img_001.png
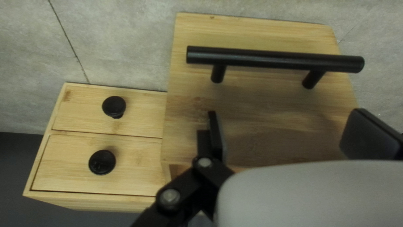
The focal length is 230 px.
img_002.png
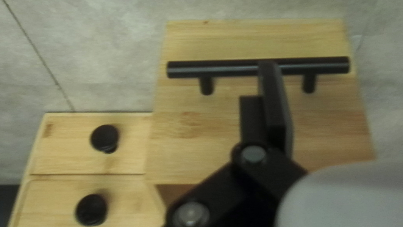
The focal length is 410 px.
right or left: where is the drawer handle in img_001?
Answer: left
